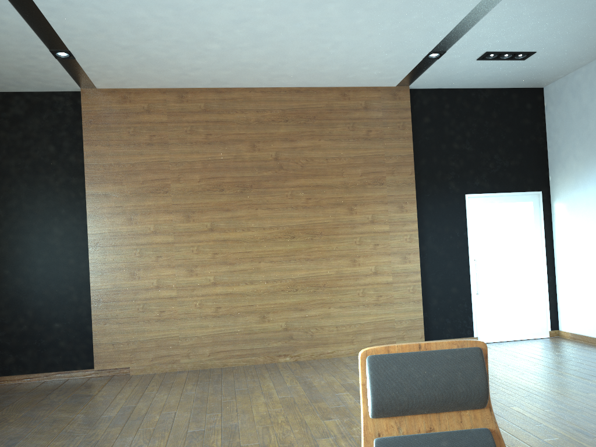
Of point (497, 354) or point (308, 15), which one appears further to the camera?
point (497, 354)

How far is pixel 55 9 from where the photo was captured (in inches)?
180

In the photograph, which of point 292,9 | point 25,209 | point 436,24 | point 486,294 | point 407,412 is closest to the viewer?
point 407,412

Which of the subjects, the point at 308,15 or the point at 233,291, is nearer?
the point at 308,15

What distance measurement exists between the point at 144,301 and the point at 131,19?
341 centimetres

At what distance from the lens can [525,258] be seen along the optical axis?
7.62m

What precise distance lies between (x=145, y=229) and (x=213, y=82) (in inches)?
82.7

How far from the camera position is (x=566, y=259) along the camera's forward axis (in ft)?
24.2

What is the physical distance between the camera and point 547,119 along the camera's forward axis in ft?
25.1

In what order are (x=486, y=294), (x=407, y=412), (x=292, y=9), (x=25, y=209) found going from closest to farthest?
(x=407, y=412) → (x=292, y=9) → (x=25, y=209) → (x=486, y=294)

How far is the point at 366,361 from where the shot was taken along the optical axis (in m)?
1.52

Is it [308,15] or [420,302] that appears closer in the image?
[308,15]

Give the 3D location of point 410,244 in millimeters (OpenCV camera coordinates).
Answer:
(1579, -44, 7227)

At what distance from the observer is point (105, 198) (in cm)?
664

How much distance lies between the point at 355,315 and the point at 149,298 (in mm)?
2761

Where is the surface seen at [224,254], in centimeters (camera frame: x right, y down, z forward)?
(-97, 9, 685)

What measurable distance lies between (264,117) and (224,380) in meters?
3.47

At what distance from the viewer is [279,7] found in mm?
4771

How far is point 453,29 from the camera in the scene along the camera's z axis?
5.49m

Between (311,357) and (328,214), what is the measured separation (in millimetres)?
1947

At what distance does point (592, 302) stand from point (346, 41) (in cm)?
472

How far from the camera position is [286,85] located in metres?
6.94

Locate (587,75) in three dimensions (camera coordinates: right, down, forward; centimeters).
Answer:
(381, -226, 679)
